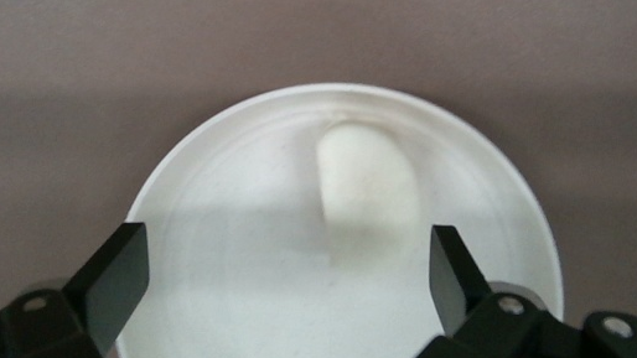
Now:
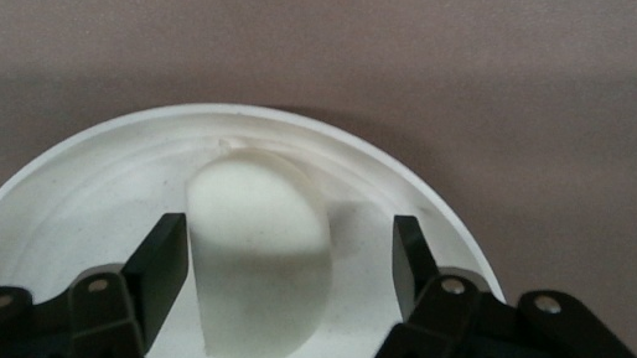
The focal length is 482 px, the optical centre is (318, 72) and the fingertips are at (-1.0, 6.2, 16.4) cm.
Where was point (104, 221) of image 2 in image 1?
[237, 177]
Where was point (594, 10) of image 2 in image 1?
[613, 11]
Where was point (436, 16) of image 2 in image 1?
[490, 18]
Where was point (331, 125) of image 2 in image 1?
[421, 99]
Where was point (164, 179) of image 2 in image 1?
[284, 143]
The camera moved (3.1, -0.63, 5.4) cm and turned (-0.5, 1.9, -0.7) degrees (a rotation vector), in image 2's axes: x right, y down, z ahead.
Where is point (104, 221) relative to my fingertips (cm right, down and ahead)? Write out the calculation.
In image 1: (237, 177)
Lens distortion: small
Corrected for the turn = (237, 177) rotated by (0.5, -1.9, 0.7) degrees = (219, 172)
Parallax in x = 219 - 104 = 115 px
Pixels from centre = 219 - 318 = -99 px
Depth = (focal length * move right - pixels from centre * move ahead) / parallax = (482 * 3.1 - (-99) * 5.4) / 115 = (1494.2 - (-534.6)) / 115 = 2028.8 / 115 = 17.6 cm
Right of the camera = (x - centre x) * depth / focal length = (104 - 318) * 17.6 / 482 = -7.8 cm
Down from the camera = (y - centre y) * depth / focal length = (221 - 72) * 17.6 / 482 = 5.4 cm
From the fingertips = (right, down, depth) - fingertips = (-7.8, 5.4, 17.6) - (-1.0, 6.2, 16.4) = (-6.8, -0.8, 1.2) cm
Between the fingers? no
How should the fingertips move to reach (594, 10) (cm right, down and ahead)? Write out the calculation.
In image 1: (613, 11)
Lens distortion: small
Corrected for the turn = (613, 11) rotated by (0.5, -1.9, 0.7) degrees = (592, 11)
Parallax in x = 592 - 594 = -2 px, too small to triangulate
Estimated depth ~ 17.2 cm
Right of the camera = (x - centre x) * depth / focal length = (594 - 318) * 17.2 / 482 = 9.8 cm
Down from the camera = (y - centre y) * depth / focal length = (10 - 72) * 17.2 / 482 = -2.2 cm
From the fingertips = (right, down, depth) - fingertips = (9.8, -2.2, 17.2) - (-1.0, 6.2, 16.4) = (10.8, -8.4, 0.8) cm
Between the fingers? no
